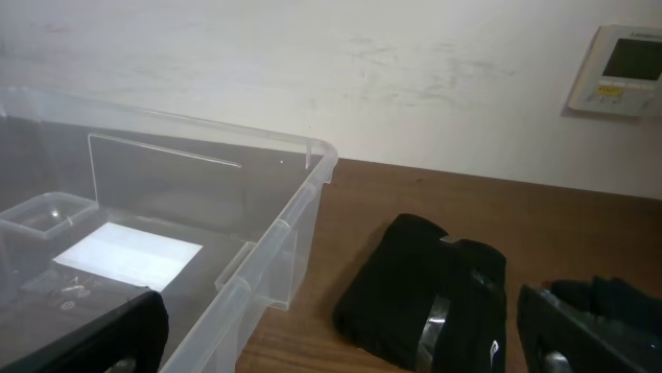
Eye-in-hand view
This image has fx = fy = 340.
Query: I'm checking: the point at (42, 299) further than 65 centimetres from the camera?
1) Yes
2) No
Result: 2
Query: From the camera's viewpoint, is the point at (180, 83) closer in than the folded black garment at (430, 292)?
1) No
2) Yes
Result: 1
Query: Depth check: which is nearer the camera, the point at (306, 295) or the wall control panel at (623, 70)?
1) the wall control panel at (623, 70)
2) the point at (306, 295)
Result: 2
